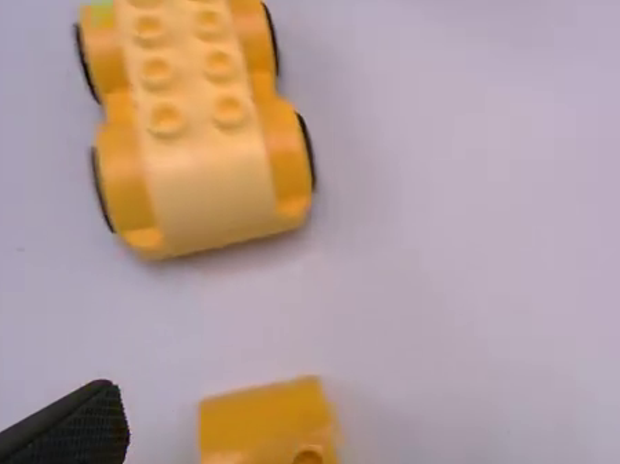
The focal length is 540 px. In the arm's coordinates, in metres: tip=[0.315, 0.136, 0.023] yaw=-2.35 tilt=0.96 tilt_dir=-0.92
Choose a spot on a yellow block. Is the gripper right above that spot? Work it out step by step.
Yellow block: pixel (269, 438)
Going straight down, the gripper lands at: (341, 441)
Error right in the picture ~ -0.020 m
Error up in the picture ~ -0.001 m
Picture right, in the arm's axes = (cos(yaw), sin(yaw)) = (cos(-2.35), sin(-2.35)) = (-0.703, -0.711)
Picture up, in the arm's axes = (-sin(yaw), cos(yaw)) = (0.711, -0.703)
Move = error right * picture right + error up * picture up = -0.020 * (-0.703, -0.711) + (-0.001) * (0.711, -0.703) = (0.013, 0.015) m
Target = tip + move = (0.315, 0.136) + (0.013, 0.015) = (0.328, 0.151) m
Length of the move = sqrt(0.013**2 + 0.015**2) = 0.01985 m
Lined up (within 0.02 m)? 0.01985 < 0.02, so yes
